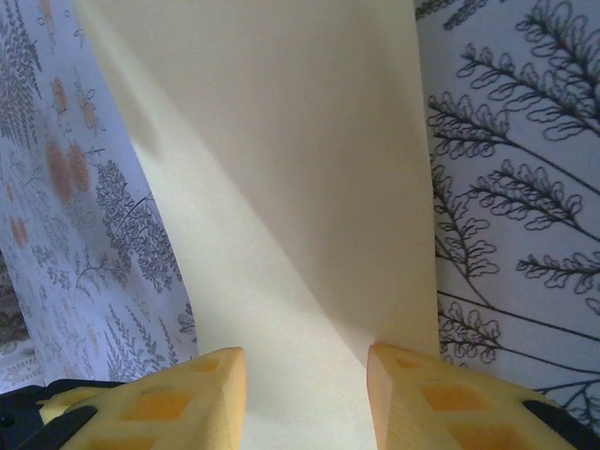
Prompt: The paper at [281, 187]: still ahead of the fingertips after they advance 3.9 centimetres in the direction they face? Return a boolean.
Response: False

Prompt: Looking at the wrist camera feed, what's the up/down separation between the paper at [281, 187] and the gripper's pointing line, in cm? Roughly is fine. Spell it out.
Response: Four centimetres up.

